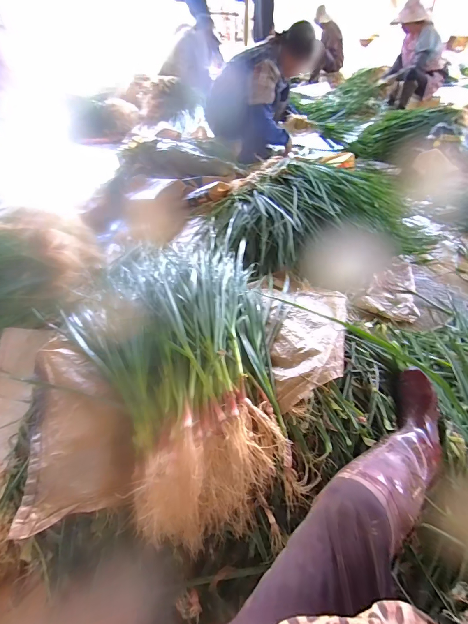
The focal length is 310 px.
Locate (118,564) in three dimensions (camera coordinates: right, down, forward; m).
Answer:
(-0.200, 0.438, 0.536)

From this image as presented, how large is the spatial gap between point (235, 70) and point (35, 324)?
1.741 metres

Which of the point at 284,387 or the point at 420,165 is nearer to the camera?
the point at 284,387

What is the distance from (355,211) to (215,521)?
3.483ft

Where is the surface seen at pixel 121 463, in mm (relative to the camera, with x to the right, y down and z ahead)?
(-215, 289, 590)

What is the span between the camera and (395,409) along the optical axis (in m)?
0.680

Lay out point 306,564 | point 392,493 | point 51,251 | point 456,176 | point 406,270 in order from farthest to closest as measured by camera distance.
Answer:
1. point 456,176
2. point 406,270
3. point 51,251
4. point 392,493
5. point 306,564

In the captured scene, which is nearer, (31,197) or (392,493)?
(392,493)

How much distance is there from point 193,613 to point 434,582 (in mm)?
407

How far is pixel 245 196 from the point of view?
3.968ft

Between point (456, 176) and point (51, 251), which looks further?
point (456, 176)

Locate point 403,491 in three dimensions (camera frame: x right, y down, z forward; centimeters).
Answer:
(25.7, 27.2, 46.8)

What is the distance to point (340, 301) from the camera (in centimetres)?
79.3

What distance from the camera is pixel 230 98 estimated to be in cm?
185.6

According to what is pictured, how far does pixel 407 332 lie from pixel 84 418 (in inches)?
35.83

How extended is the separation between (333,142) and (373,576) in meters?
2.249

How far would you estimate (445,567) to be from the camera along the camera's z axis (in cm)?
53.7

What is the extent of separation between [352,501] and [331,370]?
0.264m

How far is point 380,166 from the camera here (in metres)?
1.880

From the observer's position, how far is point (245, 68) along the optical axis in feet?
5.680

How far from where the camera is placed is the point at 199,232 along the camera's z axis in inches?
45.70

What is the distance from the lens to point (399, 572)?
0.549 metres

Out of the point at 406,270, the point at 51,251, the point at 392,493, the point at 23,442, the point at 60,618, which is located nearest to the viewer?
the point at 392,493
